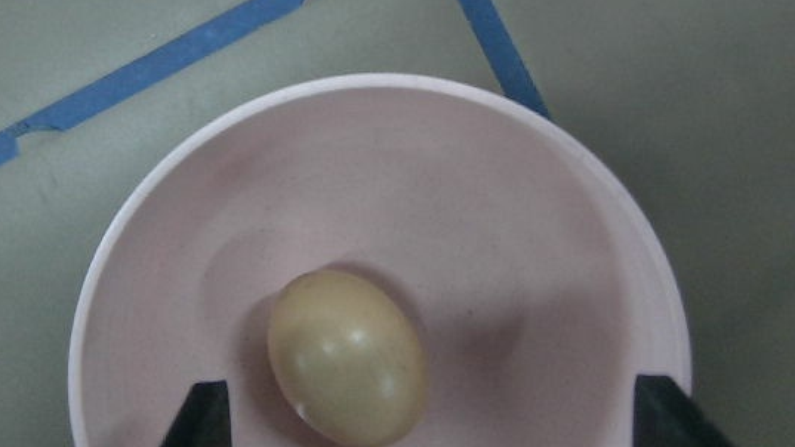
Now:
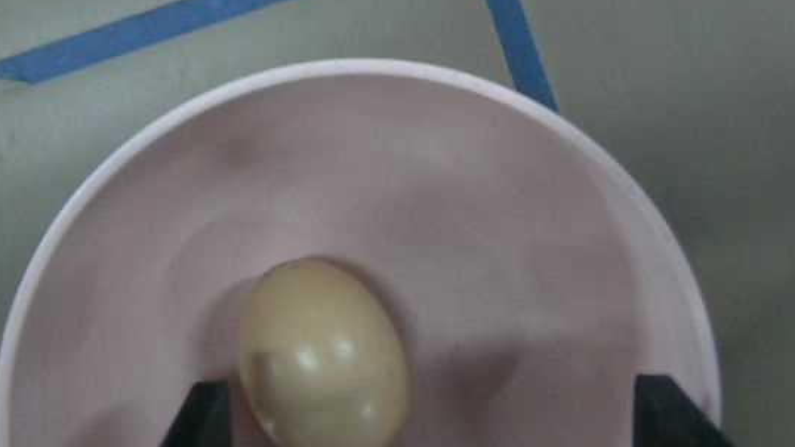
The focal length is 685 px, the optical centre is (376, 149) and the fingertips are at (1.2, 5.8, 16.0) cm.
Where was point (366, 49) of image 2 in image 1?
[350, 56]
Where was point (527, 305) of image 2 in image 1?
[525, 266]
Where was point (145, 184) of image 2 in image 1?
[168, 210]
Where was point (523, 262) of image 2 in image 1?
[517, 230]
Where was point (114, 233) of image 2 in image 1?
[149, 255]
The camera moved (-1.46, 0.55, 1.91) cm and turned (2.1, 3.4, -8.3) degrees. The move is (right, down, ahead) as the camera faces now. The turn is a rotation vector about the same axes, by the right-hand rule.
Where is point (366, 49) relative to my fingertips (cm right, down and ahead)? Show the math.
Match in image 1: (350, 56)
Lens distortion: small
Without the rotation = (350, 56) rotated by (-2.1, -3.4, 8.3) degrees = (321, 75)
Parallax in x = 321 - 366 = -45 px
Pixels from centre = 321 - 376 = -55 px
Depth = (focal length · move right - pixels from centre · move ahead) / parallax = (685 · (-1.46) - (-55) · 1.91) / (-45) = (-1000.1 - (-105.05)) / (-45) = -895.05 / (-45) = 19.9 cm
Right of the camera = (x - centre x) · depth / focal length = (366 - 376) · 19.9 / 685 = -0.3 cm
Down from the camera = (y - centre y) · depth / focal length = (49 - 149) · 19.9 / 685 = -2.9 cm
From the fingertips = (right, down, depth) - fingertips = (-0.3, -2.9, 19.9) - (1.2, 5.8, 16.0) = (-1.5, -8.7, 3.9) cm
Between the fingers? no
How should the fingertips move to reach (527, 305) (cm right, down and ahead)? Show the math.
Match in image 1: (525, 266)
Lens distortion: small
Without the rotation = (525, 266) rotated by (-2.1, -3.4, 8.3) degrees = (464, 308)
Parallax in x = 464 - 527 = -63 px
Pixels from centre = 464 - 376 = 88 px
Depth = (focal length · move right - pixels from centre · move ahead) / parallax = (685 · (-1.46) - 88 · 1.91) / (-63) = (-1000.1 - 168.08) / (-63) = -1168.18 / (-63) = 18.5 cm
Right of the camera = (x - centre x) · depth / focal length = (527 - 376) · 18.5 / 685 = 4.1 cm
Down from the camera = (y - centre y) · depth / focal length = (305 - 149) · 18.5 / 685 = 4.2 cm
From the fingertips = (right, down, depth) - fingertips = (4.1, 4.2, 18.5) - (1.2, 5.8, 16.0) = (2.9, -1.6, 2.5) cm
Between the fingers? no
